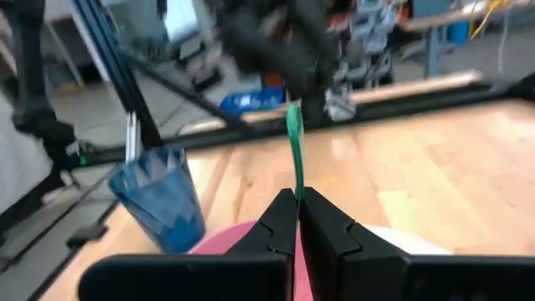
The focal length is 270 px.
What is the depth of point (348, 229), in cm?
6.9
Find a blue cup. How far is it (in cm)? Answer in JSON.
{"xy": [151, 185], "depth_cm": 28.7}
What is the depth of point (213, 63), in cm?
24.2
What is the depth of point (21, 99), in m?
0.578
